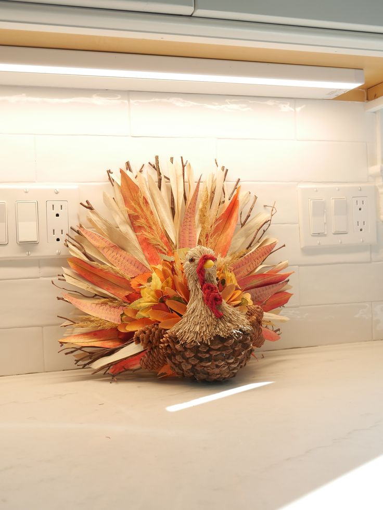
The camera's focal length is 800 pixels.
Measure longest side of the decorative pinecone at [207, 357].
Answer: 0.4 feet.
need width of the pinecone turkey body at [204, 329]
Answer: 0.6 feet.
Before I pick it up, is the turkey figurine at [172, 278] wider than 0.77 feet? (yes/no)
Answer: Yes.
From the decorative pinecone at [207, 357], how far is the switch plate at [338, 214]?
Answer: 1.6 feet.
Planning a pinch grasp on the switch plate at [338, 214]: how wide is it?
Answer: 0.5 feet.
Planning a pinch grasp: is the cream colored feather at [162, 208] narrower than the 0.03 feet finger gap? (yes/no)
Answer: No.
